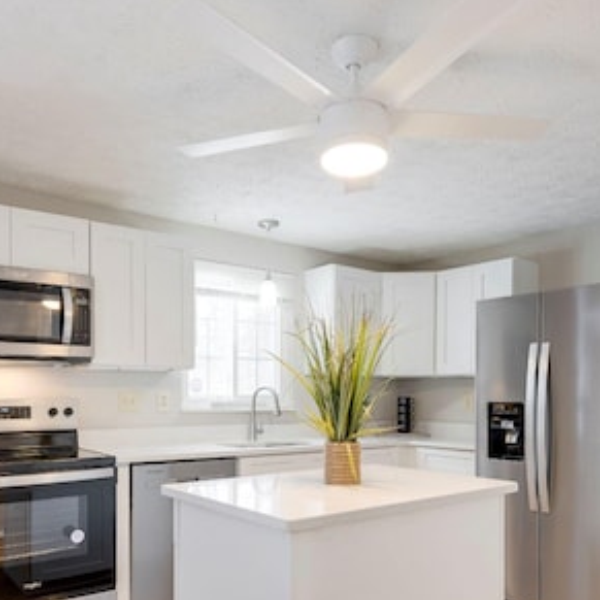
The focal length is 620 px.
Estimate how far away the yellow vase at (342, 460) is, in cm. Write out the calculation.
Edge pixels: (342, 441), (342, 485)
Physical size ≈ 14.5 cm
Size in the image = 485 - 441 = 44 px
Distance from the camera = focal length × physical size / size in the image = 620 × 14.5 / 44 = 204.3 cm
